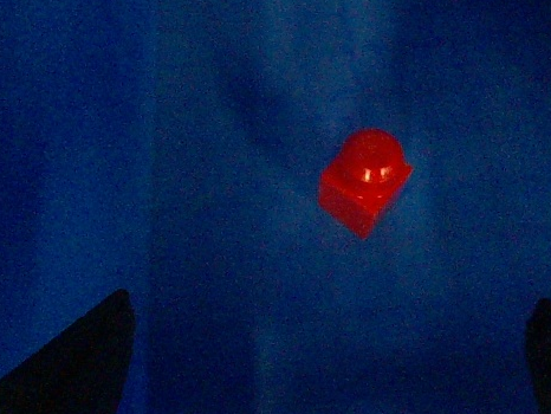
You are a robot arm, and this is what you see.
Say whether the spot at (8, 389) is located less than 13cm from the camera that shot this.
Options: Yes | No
Yes
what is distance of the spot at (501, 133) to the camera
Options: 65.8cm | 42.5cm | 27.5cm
27.5cm
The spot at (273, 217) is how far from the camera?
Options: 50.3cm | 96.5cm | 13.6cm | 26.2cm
26.2cm
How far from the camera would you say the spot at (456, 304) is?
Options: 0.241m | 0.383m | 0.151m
0.241m
